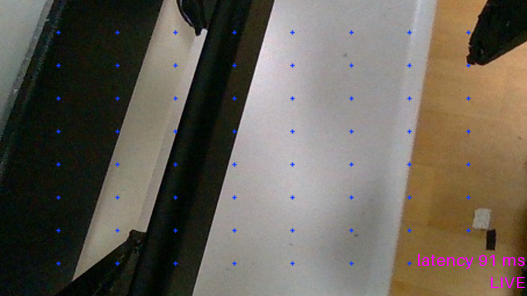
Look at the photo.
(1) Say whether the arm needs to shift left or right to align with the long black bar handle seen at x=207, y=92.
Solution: Left.
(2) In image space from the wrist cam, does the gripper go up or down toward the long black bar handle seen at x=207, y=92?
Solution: Up.
